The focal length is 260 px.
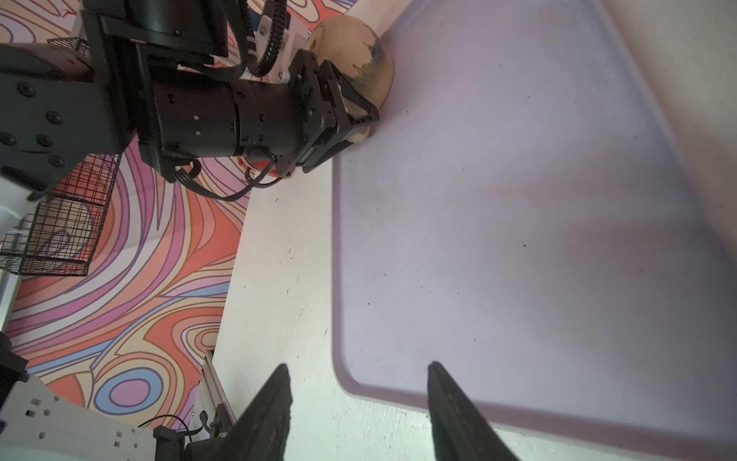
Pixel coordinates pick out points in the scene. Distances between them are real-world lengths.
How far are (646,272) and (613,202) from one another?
0.115ft

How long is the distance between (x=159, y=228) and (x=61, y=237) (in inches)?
6.24

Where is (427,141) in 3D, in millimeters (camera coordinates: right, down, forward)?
(69, -77, 241)

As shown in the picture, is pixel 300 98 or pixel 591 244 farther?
pixel 300 98

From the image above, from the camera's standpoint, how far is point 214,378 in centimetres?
59.7

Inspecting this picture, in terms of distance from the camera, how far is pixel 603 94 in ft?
0.482

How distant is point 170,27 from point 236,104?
0.051 meters

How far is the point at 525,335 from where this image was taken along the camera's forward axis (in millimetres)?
153

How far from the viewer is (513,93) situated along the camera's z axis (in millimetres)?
187

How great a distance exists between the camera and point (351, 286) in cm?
28.4

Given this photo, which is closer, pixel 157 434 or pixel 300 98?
pixel 300 98

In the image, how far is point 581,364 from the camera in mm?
132

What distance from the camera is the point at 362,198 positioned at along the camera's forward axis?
30.1 cm

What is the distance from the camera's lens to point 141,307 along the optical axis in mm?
609

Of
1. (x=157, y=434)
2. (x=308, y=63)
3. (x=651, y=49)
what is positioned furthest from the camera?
(x=157, y=434)

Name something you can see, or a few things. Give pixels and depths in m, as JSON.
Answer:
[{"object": "smooth lilac mat", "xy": [518, 240], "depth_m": 0.165}, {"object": "mug", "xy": [352, 52], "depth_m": 0.262}]

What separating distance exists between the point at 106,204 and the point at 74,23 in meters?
0.344

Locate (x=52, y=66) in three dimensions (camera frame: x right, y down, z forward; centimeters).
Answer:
(-16.0, -8.2, 13.7)
